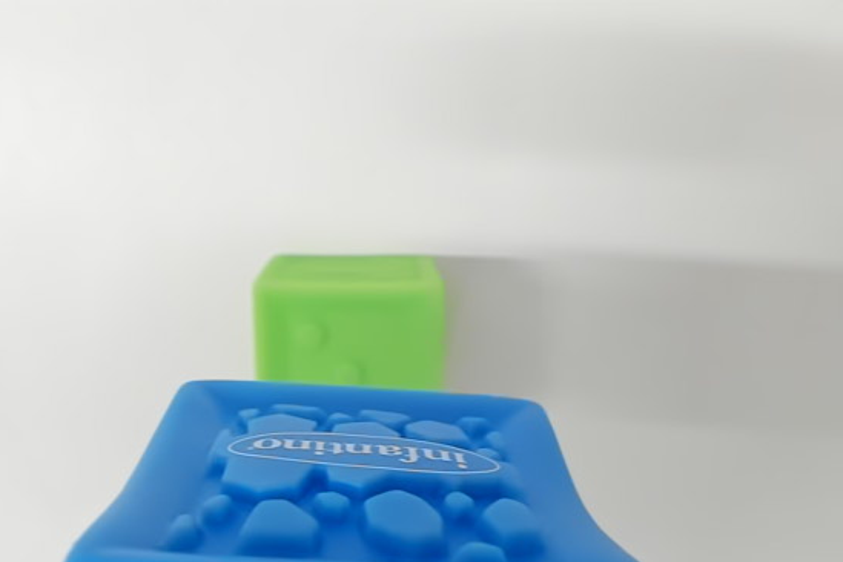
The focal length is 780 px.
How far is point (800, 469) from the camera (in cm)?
28.1
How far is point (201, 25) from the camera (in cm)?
24.2
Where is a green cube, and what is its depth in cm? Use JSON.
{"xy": [340, 318], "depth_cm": 21.3}
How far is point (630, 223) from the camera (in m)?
0.258
